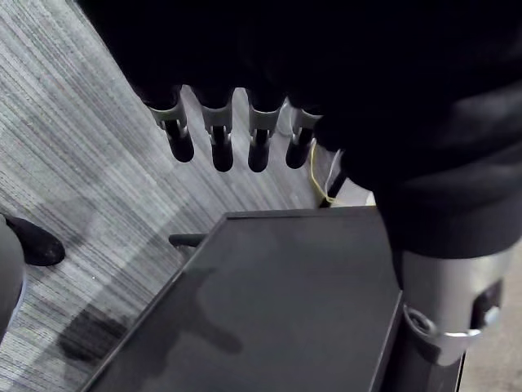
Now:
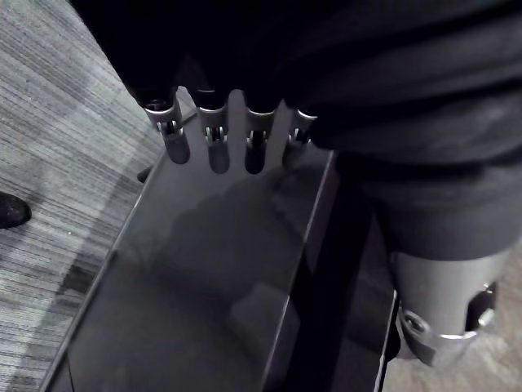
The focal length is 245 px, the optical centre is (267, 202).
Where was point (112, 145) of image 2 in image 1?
[156, 206]
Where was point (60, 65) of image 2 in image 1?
[139, 138]
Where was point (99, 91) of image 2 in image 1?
[161, 163]
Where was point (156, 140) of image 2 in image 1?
[194, 210]
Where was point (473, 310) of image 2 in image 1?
on the gripper
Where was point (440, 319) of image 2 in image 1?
on the gripper
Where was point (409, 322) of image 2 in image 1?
on the gripper
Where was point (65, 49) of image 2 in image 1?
[147, 126]
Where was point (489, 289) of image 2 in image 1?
on the gripper
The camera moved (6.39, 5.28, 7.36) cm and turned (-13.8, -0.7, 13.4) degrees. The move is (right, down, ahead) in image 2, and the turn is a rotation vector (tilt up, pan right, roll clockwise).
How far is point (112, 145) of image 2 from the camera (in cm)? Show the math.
In image 1: (156, 206)
Lens distortion: small
Corrected for the turn = (156, 206) rotated by (13.8, 0.7, -13.4) degrees = (155, 173)
Shift in x = 155 - 112 = 43 px
Pixels from centre = 155 - 267 = -112 px
Depth = (focal length · move right - pixels from centre · move ahead) / shift = (245 · 6.39 - (-112) · 7.36) / 43 = (1565.55 - (-824.32)) / 43 = 2389.87 / 43 = 55.6 cm
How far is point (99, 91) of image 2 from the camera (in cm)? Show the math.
In image 1: (161, 163)
Lens distortion: small
Corrected for the turn = (161, 163) rotated by (13.8, 0.7, -13.4) degrees = (145, 127)
Shift in x = 145 - 99 = 46 px
Pixels from centre = 145 - 267 = -122 px
Depth = (focal length · move right - pixels from centre · move ahead) / shift = (245 · 6.39 - (-122) · 7.36) / 46 = (1565.55 - (-897.92)) / 46 = 2463.47 / 46 = 53.6 cm
